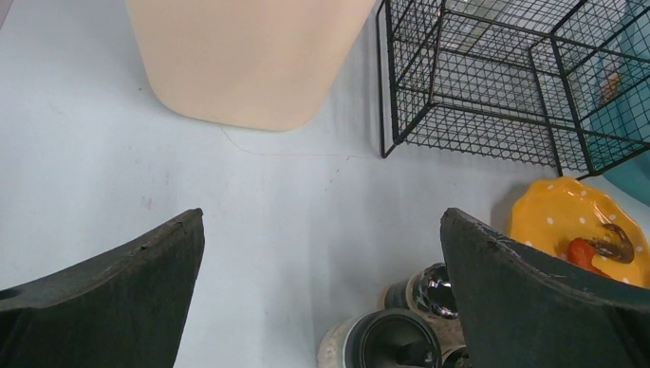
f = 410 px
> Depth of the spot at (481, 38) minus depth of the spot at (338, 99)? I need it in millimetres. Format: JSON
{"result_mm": 97}
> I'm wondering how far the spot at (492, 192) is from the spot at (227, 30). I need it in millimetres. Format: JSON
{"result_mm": 349}
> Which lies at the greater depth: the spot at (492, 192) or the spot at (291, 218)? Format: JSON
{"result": "spot at (492, 192)"}
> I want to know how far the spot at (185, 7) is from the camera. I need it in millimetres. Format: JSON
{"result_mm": 273}
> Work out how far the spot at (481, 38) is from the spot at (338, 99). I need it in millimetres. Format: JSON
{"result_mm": 254}
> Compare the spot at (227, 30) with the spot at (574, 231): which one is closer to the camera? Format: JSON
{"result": "spot at (227, 30)"}
